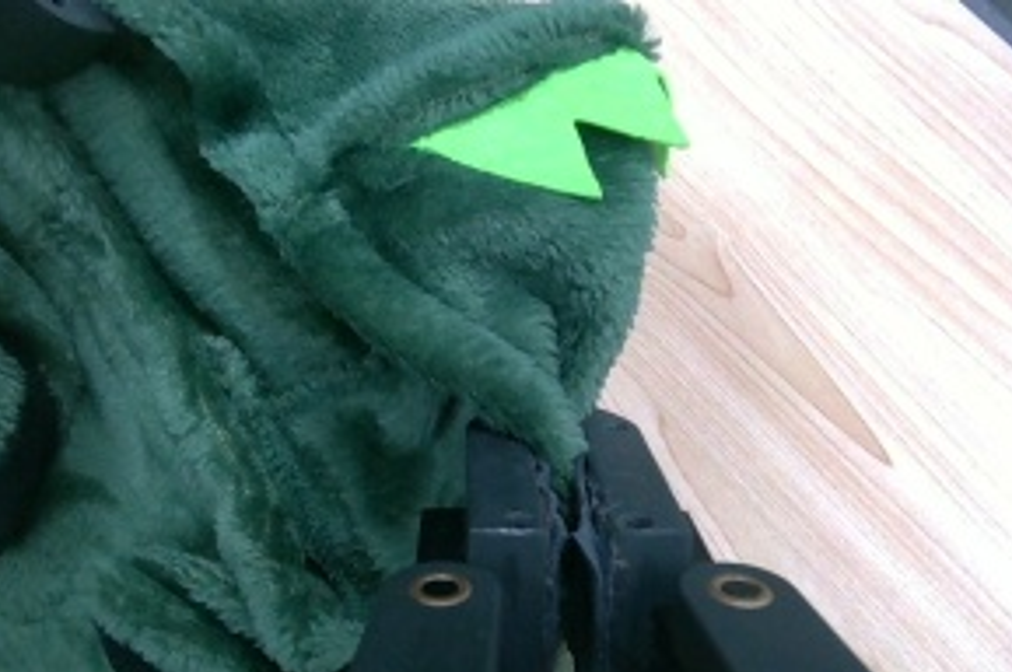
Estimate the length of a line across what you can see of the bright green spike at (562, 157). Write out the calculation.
Physical span: about 1.3 cm
Endpoints: (530, 93), (580, 193)
Apparent span = sqrt((580 - 530)^2 + (193 - 93)^2) = 112 px
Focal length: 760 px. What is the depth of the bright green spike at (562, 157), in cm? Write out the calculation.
Depth = focal length * physical span / apparent span = 760 * 1.3 / 112 = 8.8 cm
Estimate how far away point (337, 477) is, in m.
0.12
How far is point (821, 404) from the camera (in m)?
0.24
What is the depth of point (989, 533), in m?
0.23
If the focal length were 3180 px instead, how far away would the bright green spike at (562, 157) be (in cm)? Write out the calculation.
Depth = focal length * physical span / apparent span = 3180 * 1.3 / 112 = 36.9 cm
